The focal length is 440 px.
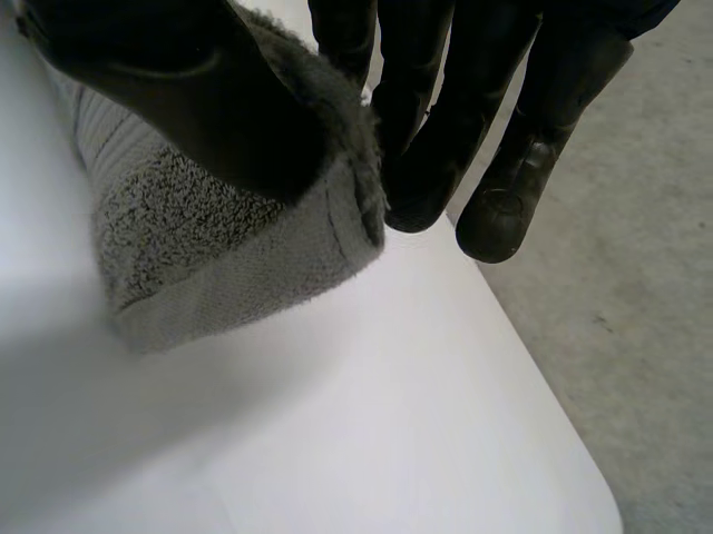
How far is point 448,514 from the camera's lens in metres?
0.298

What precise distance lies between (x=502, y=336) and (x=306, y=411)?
1.315 feet

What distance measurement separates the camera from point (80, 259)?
0.191 metres

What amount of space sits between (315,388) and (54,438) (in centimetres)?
13.9

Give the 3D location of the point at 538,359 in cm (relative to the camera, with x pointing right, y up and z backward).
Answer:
(27.0, -14.0, -63.5)

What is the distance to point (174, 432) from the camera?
185 mm

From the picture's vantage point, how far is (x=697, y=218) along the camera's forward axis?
0.523m

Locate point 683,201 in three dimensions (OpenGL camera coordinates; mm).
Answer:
(402, 75, -527)

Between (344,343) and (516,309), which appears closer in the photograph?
(344,343)

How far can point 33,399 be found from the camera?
0.501ft

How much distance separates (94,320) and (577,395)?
62.8 centimetres

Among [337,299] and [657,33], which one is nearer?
[337,299]

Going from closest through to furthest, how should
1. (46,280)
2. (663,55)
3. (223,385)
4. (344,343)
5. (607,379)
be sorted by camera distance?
(46,280) → (223,385) → (344,343) → (663,55) → (607,379)

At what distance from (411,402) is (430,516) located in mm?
78

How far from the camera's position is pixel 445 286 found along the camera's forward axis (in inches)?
20.15

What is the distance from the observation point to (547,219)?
60.6 cm

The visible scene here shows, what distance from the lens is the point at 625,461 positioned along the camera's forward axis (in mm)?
594

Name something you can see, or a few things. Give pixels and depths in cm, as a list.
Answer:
- speckled grey floor [635, 335]: 57.0 cm
